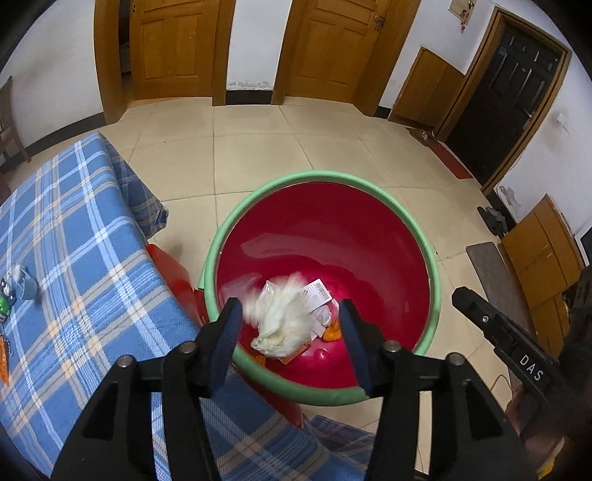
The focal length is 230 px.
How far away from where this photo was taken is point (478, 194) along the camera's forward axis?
5.101ft

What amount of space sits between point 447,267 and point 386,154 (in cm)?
89.7

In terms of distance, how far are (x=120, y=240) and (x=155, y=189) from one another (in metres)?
0.91

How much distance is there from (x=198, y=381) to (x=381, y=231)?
0.28 metres

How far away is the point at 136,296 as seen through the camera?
12.9 cm

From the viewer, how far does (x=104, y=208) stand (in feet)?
0.53

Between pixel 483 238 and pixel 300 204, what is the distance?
1.58 metres

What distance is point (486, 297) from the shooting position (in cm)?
89.8

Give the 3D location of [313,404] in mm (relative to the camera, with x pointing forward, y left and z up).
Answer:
(138, -15, -118)

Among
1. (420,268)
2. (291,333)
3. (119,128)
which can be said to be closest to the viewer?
(420,268)

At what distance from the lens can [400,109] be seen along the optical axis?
1763mm

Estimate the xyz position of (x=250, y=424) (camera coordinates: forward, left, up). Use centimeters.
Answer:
(10.2, 2.5, -10.6)

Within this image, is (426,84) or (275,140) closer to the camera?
(275,140)

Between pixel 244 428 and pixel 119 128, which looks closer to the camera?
pixel 244 428

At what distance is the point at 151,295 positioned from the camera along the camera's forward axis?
0.13 metres

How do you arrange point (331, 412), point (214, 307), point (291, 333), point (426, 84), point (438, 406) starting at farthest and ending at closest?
point (426, 84) > point (331, 412) > point (291, 333) > point (214, 307) > point (438, 406)

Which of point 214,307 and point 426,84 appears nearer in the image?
point 214,307

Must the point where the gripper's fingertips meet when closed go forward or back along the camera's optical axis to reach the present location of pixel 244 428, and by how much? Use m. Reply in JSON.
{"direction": "back", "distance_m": 0.031}

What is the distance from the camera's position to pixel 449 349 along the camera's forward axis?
2.329ft

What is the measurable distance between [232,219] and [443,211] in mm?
1427

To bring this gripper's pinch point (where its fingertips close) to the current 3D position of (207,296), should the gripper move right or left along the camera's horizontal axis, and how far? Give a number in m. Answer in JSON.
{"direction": "left", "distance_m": 0.073}

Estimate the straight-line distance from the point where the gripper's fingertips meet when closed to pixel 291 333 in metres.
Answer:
0.21

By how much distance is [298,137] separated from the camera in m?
1.29

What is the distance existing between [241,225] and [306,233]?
123 millimetres

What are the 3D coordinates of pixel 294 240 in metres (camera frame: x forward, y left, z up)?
(0.348, -0.002, 0.007)

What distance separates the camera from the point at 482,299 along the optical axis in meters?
0.12

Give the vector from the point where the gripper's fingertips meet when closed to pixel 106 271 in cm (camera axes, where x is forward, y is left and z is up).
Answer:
(0.2, 14.6, 1.4)
